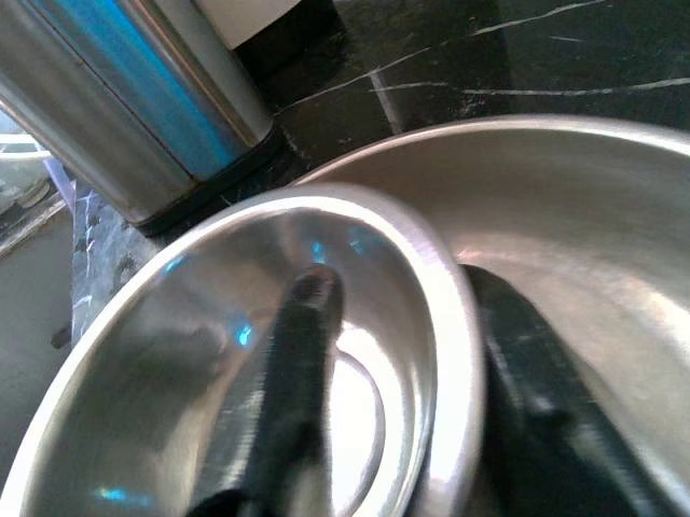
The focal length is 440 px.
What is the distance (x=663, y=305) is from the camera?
0.103 m

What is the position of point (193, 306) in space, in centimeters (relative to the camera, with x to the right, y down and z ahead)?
(-4.7, 1.6, 13.3)

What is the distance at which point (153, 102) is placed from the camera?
215 millimetres

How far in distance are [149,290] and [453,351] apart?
0.328ft

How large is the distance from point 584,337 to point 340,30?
1.007ft

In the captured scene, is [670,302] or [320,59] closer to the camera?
[670,302]

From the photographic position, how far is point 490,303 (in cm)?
7.5

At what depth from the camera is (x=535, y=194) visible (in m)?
0.124

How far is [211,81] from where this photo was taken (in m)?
0.222

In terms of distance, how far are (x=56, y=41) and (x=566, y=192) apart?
0.708 feet

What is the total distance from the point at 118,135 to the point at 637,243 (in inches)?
8.92

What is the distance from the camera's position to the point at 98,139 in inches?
8.56

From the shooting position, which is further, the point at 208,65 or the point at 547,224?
the point at 208,65

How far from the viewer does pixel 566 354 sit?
64 millimetres

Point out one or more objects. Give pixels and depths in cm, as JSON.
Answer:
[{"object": "wider steel dish", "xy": [604, 214], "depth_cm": 11.3}]

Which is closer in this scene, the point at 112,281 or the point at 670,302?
the point at 670,302

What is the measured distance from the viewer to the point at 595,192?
0.112 meters

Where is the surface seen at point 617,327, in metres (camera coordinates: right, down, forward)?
(0.067, 0.018, 0.106)
